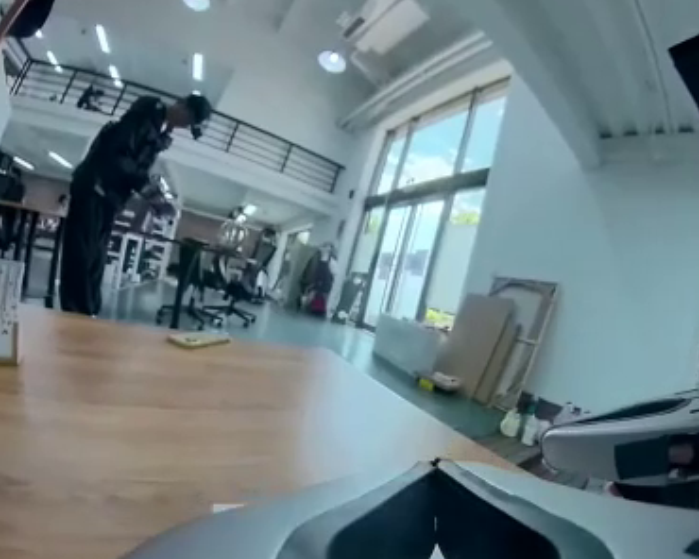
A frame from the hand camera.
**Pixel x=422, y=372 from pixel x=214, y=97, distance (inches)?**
228.8 inches.

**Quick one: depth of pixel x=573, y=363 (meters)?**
1.738 meters.

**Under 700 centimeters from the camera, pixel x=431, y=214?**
Yes.

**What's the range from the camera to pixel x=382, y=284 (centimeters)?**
456.6 centimeters.

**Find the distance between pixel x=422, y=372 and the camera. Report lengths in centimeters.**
244.3 centimeters.

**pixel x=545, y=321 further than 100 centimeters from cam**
Yes.

